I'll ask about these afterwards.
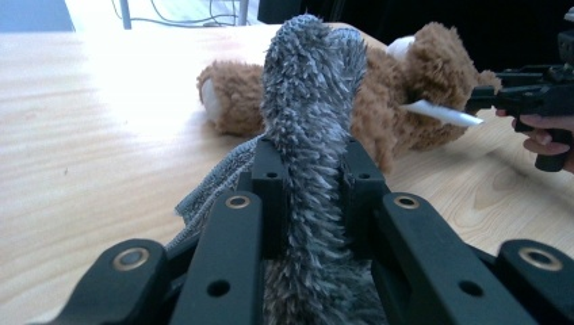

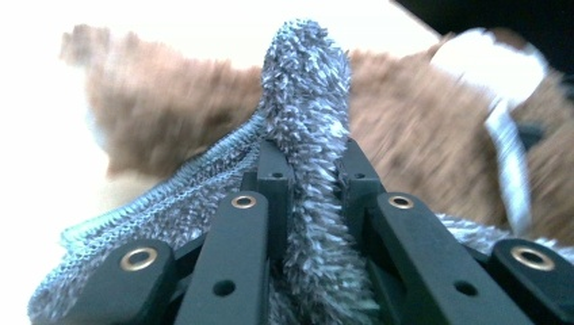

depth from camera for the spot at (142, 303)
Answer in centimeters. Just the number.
4.9
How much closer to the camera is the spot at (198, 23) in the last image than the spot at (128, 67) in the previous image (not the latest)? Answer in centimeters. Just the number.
5.7
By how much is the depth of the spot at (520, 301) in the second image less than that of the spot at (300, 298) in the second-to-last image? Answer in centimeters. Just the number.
2.8
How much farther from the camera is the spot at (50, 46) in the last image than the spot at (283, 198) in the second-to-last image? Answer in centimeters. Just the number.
16.5
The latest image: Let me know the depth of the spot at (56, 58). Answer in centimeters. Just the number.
24.3
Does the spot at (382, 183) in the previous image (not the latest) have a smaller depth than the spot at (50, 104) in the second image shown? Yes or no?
Yes
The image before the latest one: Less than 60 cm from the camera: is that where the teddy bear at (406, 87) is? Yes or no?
Yes
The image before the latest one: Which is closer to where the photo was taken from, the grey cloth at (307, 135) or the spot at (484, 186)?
grey cloth at (307, 135)
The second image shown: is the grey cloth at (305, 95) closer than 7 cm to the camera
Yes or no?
No
